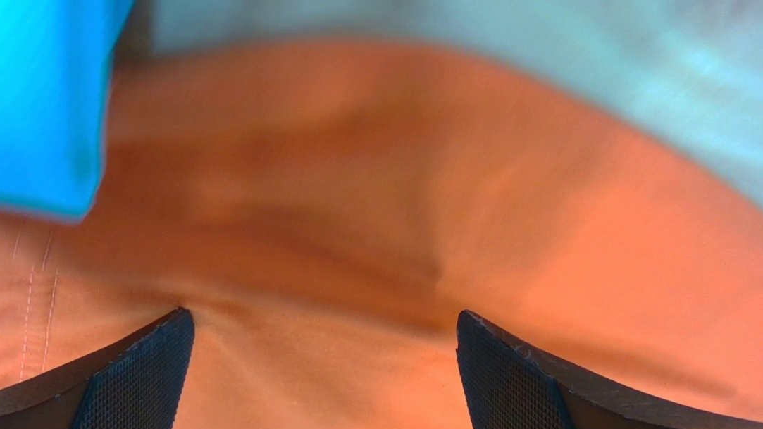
Does the orange cloth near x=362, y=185 lie on the left-hand or right-hand side of the gripper? I'm going with right.
Determine if the end effector, advanced 10 millimeters along its pointing direction, would still be short of the orange cloth. Return a boolean. True
